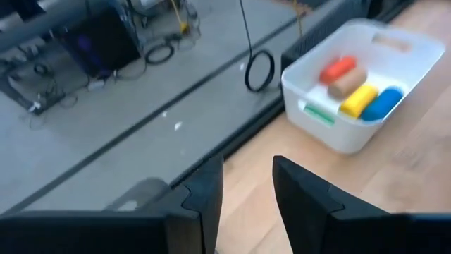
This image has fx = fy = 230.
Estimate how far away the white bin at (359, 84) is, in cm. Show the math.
Real span: about 21.2 cm
Edges: (305, 129), (393, 28)
Apparent span = sqrt((393 - 305)^2 + (129 - 28)^2) = 134 px
Depth = focal length * real span / apparent span = 230 * 21.2 / 134 = 36.4 cm
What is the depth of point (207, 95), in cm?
168.4
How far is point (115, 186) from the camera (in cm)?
134.1
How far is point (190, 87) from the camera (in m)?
1.78
